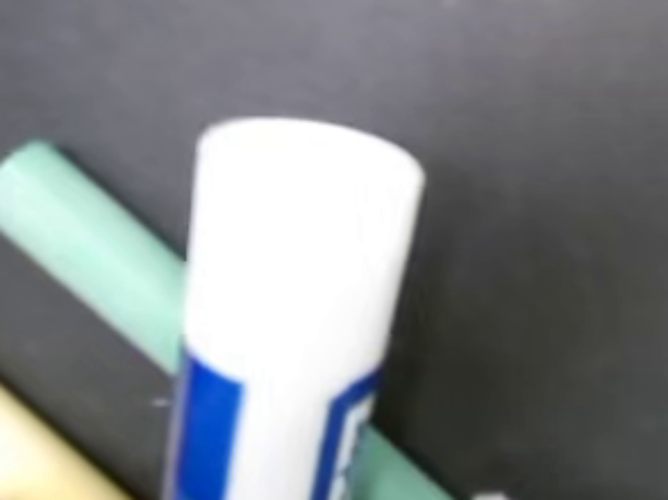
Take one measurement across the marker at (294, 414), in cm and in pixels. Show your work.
Real size ≈ 1.6 cm
Endpoints: (177, 403), (367, 422)
Size in pixels = √((367 − 177)² + (422 − 403)²) = 191 px
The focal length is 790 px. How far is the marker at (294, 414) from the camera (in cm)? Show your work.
Distance from the camera = focal length × real size ÷ size in pixels = 790 × 1.6 ÷ 191 = 6.6 cm
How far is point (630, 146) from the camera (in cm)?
8.1
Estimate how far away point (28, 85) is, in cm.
8.7
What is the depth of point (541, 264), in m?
0.086
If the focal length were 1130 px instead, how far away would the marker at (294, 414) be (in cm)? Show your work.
Distance from the camera = focal length × real size ÷ size in pixels = 1130 × 1.6 ÷ 191 = 9.5 cm
